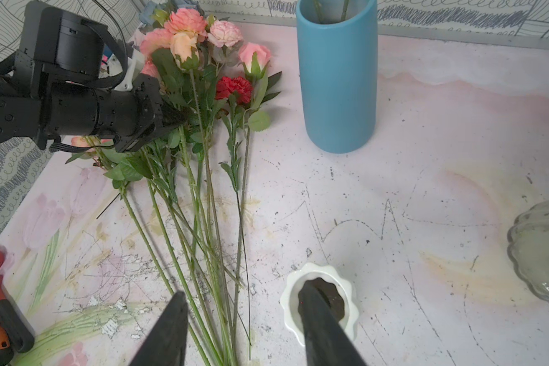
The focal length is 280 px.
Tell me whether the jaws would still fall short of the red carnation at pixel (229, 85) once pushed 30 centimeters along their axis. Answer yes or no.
Yes
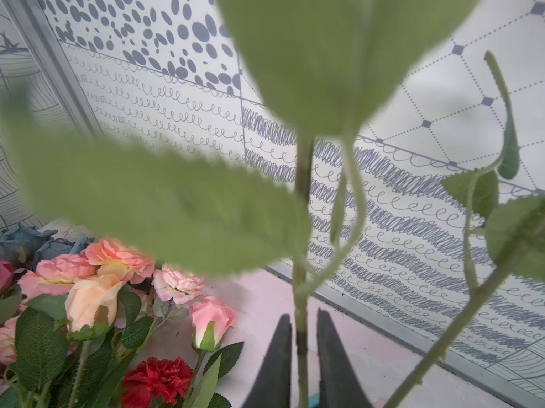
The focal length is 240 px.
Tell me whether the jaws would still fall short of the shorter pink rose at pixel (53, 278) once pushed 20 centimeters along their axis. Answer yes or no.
No
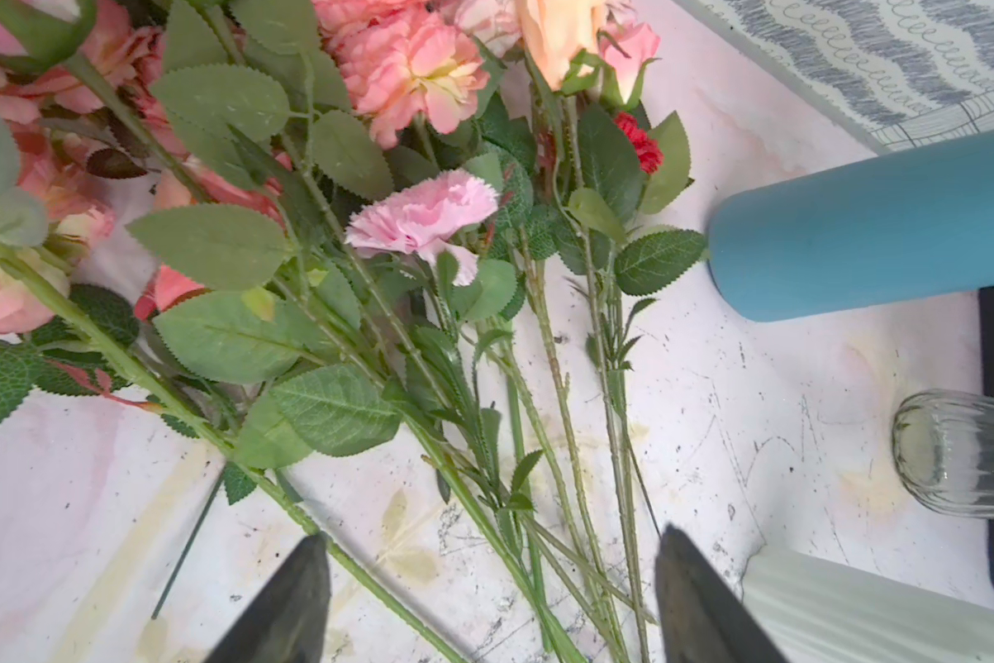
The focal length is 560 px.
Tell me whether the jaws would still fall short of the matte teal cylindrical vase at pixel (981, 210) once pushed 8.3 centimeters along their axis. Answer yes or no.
Yes
